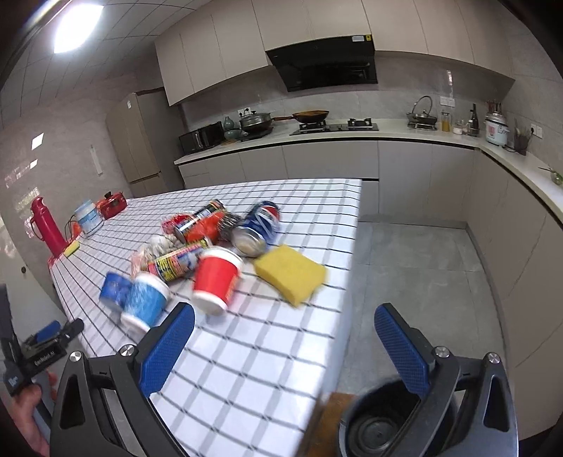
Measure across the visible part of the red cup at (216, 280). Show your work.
Physical size ≈ 5.6 cm
Edge pixels: (195, 275), (235, 285)
Size in pixels = √((235 - 195)² + (285 - 275)²) = 41 px
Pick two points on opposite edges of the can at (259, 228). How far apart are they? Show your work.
Physical size ≈ 5.9 cm
Edge pixels: (246, 217), (272, 240)
Size in pixels = √((272 - 246)² + (240 - 217)²) = 35 px
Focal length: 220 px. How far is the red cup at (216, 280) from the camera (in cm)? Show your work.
Distance from the camera = focal length × physical size / size in pixels = 220 × 5.6 / 41 = 30.0 cm
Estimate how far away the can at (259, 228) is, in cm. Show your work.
Distance from the camera = focal length × physical size / size in pixels = 220 × 5.9 / 35 = 37.1 cm
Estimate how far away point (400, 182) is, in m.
1.452
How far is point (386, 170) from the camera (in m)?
1.443
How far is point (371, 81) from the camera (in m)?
1.370
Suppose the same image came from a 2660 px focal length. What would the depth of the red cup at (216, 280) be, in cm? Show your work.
Distance from the camera = focal length × physical size / size in pixels = 2660 × 5.6 / 41 = 363.3 cm
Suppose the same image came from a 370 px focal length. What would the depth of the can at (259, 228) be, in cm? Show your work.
Distance from the camera = focal length × physical size / size in pixels = 370 × 5.9 / 35 = 62.4 cm
